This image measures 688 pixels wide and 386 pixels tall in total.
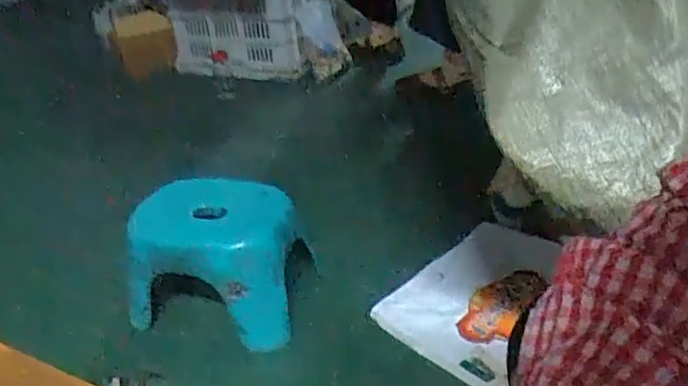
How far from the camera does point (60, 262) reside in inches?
45.84

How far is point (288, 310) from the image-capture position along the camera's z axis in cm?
106.3

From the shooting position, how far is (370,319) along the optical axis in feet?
3.42

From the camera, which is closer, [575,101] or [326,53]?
[575,101]

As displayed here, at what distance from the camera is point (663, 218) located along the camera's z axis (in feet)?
1.08

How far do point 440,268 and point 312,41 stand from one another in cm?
117.0

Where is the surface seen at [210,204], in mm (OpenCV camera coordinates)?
(-233, 20, 1080)

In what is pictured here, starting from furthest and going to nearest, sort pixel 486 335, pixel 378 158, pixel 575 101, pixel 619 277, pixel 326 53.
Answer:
pixel 326 53
pixel 378 158
pixel 486 335
pixel 575 101
pixel 619 277

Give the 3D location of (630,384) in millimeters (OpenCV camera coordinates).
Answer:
(129, 87, 280)

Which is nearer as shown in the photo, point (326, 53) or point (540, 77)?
point (540, 77)

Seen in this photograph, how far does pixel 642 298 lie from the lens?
0.30m

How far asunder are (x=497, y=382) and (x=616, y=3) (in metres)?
0.52

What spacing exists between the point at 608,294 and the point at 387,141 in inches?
34.08

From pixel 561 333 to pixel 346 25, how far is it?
1.75m

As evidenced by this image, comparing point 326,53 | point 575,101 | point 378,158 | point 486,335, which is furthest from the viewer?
point 326,53

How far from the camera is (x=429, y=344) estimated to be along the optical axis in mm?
991

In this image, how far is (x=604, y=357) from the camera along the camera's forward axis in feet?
0.94

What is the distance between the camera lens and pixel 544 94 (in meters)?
0.61

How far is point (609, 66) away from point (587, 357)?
0.40 metres

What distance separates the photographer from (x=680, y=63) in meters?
0.55

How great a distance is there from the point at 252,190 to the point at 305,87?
0.27 metres

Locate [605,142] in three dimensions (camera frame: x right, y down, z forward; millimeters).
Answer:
(247, -48, 585)

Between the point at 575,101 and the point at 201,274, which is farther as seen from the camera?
the point at 201,274
